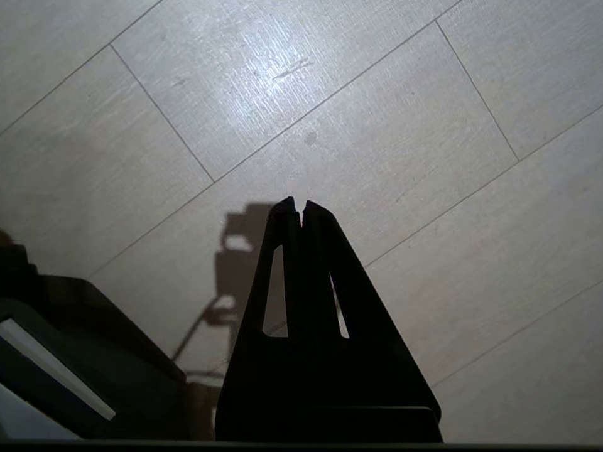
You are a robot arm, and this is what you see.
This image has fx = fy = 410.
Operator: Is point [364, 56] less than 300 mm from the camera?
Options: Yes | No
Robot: No
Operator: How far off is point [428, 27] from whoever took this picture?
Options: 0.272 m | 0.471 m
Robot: 0.471 m
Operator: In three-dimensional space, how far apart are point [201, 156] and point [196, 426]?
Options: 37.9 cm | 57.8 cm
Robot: 37.9 cm
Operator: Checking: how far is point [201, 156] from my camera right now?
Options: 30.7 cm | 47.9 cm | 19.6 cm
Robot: 47.9 cm
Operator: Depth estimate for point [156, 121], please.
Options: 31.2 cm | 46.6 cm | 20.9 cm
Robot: 46.6 cm
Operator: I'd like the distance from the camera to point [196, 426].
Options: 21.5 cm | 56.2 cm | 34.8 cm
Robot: 56.2 cm
